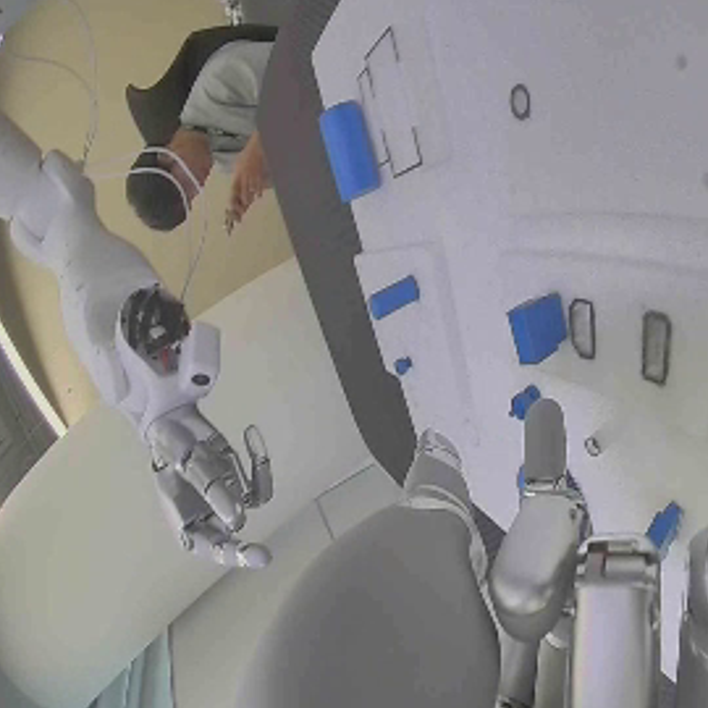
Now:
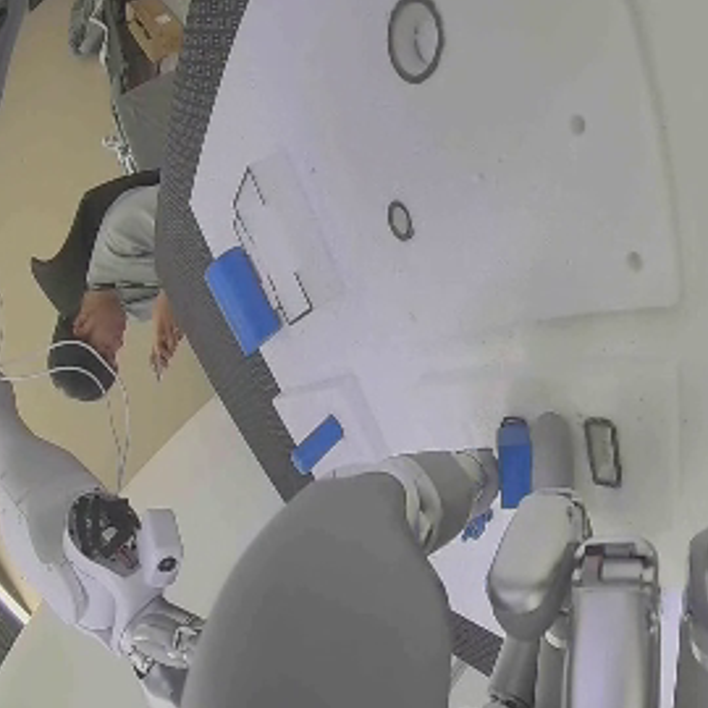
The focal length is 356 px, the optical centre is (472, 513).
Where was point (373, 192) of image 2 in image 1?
[500, 75]
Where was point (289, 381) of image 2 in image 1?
[374, 241]
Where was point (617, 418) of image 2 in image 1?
[674, 315]
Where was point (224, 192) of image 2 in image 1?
[355, 48]
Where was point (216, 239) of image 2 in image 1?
[333, 92]
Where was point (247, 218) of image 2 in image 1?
[375, 73]
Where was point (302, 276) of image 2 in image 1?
[419, 132]
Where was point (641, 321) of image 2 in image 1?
[707, 236]
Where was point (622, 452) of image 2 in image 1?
[673, 350]
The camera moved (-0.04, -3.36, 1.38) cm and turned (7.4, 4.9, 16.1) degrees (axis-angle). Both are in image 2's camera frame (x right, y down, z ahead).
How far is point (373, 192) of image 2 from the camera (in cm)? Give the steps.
Match in image 1: (500, 75)
Lens distortion: too large to triangulate
Depth ~ 10.8 cm
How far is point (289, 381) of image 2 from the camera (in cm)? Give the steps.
Match in image 1: (374, 241)
Lens distortion: too large to triangulate
Depth ~ 27.1 cm
